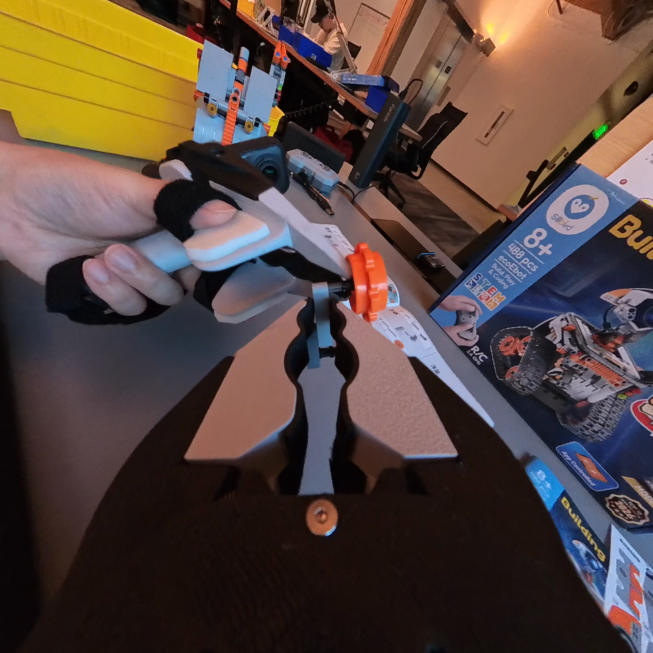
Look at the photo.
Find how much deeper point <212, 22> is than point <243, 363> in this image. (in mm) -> Around 3100 mm.
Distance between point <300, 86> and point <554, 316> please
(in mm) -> Around 3034 mm.
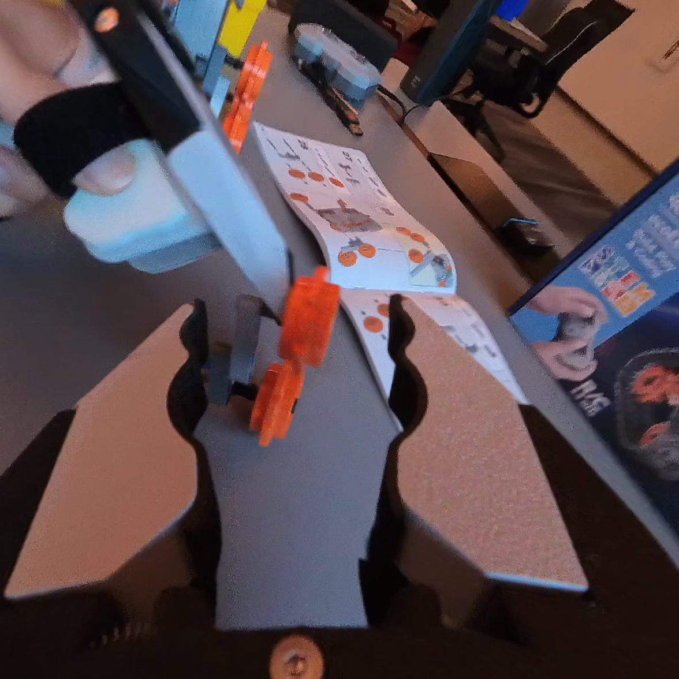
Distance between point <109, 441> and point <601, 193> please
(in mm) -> Around 5125 mm.
